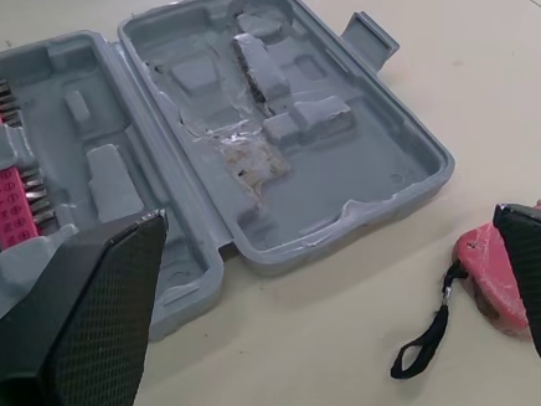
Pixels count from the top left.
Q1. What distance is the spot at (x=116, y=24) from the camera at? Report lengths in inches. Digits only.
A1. 13.4

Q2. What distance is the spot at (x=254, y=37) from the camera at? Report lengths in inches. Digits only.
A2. 12.3

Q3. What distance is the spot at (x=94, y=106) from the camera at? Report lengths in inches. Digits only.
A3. 11.1

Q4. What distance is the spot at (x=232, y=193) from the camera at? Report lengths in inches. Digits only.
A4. 9.2

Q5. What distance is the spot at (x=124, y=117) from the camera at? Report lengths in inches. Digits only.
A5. 10.7

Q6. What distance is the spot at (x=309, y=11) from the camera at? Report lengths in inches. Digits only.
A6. 12.5

